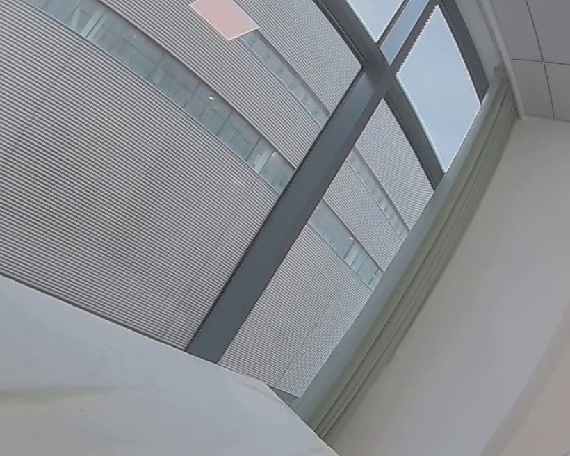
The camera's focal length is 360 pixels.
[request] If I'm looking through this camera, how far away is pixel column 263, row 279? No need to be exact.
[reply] I'd estimate 1.5 meters.
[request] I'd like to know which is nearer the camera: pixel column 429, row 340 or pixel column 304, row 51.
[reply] Should be pixel column 304, row 51.
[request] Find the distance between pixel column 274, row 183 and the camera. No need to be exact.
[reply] 1.6 meters, roughly.
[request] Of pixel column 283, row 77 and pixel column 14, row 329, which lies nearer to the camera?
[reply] Pretty sure it's pixel column 14, row 329.
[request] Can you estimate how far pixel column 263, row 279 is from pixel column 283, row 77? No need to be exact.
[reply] ~0.8 meters
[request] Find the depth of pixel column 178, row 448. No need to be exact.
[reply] The camera is 0.6 meters from pixel column 178, row 448.
